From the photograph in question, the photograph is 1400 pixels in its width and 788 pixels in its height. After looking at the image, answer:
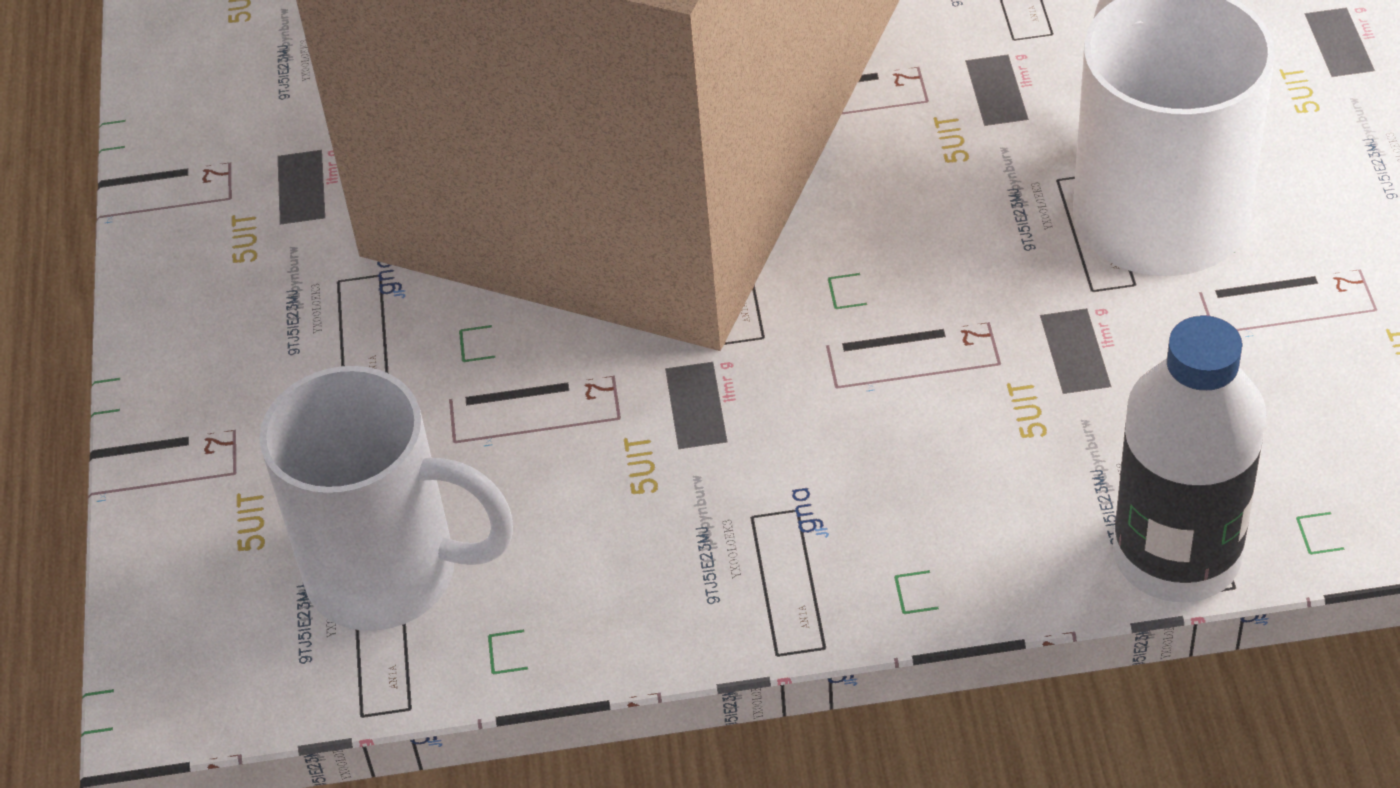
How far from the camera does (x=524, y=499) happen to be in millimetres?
1196

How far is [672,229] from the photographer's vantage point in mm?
1190

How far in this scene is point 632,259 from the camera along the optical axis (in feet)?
4.00

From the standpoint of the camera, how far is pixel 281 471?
1.08 metres

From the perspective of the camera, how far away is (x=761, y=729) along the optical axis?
2156 mm

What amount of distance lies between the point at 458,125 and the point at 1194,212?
14.01 inches

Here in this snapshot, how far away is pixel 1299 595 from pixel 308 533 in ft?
1.44

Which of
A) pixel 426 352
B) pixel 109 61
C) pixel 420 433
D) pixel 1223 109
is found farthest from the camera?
pixel 109 61

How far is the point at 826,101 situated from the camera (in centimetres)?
131.3

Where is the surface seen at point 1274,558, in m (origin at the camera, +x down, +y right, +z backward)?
(0.074, 0.260, -1.147)

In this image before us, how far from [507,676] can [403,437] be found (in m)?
0.12

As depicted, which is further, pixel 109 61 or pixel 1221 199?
pixel 109 61

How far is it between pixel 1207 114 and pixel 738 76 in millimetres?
218

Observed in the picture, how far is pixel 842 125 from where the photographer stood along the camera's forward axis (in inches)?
52.83

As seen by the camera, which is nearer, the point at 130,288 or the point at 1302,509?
the point at 1302,509

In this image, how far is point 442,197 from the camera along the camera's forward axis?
1.24 m

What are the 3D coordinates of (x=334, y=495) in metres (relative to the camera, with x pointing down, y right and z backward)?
(0.043, -0.155, -1.076)
